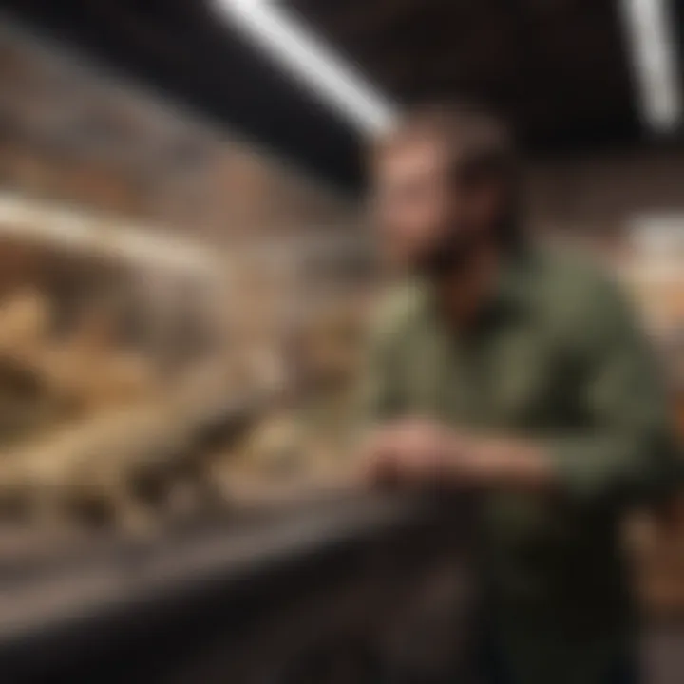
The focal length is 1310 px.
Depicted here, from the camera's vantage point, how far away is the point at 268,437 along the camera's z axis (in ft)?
5.33

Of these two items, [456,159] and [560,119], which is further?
[560,119]

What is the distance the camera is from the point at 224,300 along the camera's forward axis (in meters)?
2.02

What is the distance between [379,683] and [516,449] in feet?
1.04

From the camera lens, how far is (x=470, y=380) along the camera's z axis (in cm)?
135

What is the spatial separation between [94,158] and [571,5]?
126 cm

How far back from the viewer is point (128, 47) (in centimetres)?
188

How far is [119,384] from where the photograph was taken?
1443 mm

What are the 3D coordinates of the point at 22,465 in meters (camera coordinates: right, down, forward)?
(-0.24, 0.09, 0.96)

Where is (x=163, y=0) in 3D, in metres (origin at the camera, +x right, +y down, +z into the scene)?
(-0.27, -0.52, 1.98)

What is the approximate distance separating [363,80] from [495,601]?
1745mm

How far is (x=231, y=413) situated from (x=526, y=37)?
1.73 metres

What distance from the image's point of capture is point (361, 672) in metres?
0.92

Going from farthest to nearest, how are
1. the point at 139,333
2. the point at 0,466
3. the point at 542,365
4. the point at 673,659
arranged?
1. the point at 673,659
2. the point at 139,333
3. the point at 542,365
4. the point at 0,466

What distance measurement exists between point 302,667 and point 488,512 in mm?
535

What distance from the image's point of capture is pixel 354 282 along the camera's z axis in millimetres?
2814

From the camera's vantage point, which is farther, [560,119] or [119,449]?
[560,119]

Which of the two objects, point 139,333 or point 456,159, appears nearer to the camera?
point 456,159

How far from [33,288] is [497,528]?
1.81ft

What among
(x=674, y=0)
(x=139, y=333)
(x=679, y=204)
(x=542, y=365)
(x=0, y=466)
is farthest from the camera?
(x=679, y=204)

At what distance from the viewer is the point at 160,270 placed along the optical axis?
1.78 meters

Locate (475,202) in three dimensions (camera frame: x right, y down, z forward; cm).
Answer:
(14, -14, 133)

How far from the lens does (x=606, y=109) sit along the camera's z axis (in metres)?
3.32
